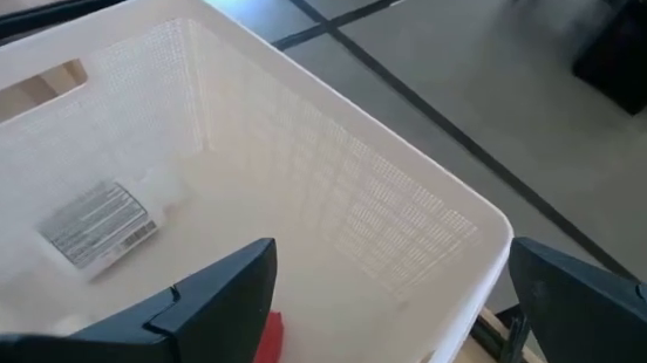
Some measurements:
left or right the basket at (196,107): Left.
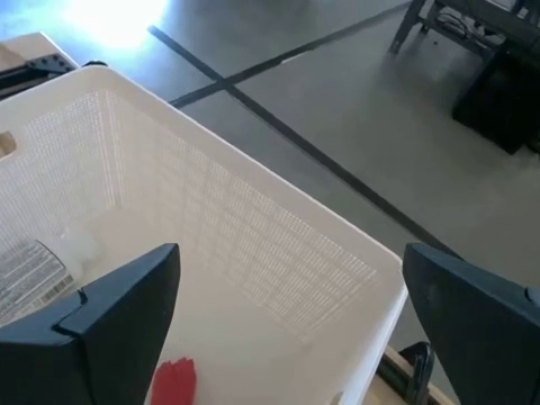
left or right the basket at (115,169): Left.
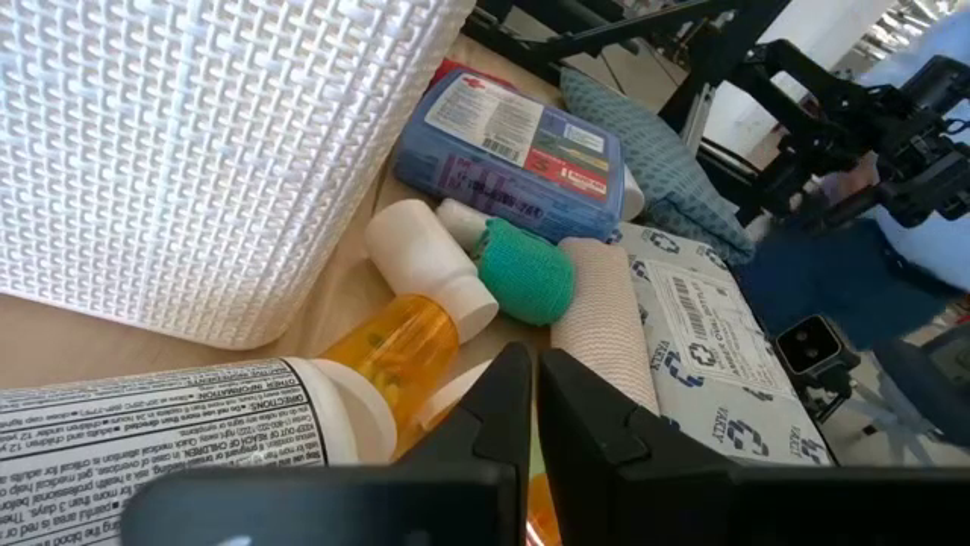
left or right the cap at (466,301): Left.
